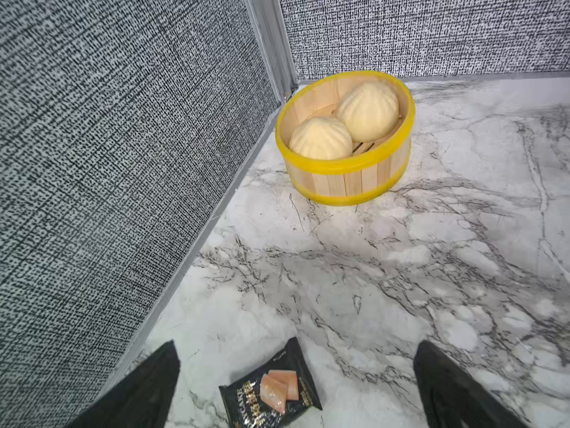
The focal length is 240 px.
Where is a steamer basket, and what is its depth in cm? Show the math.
Location: (341, 182)
Opposite edges: (285, 163), (414, 112)
Span in the image = sqrt((414 - 285)**2 + (163 - 112)**2) = 139 px
Actual span ~ 14.2 cm
Distance from the camera = focal length * actual span / span in the image = 240 * 14.2 / 139 = 24.5 cm
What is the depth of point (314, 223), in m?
0.282
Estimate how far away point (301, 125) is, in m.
0.271
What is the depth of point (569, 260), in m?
0.198
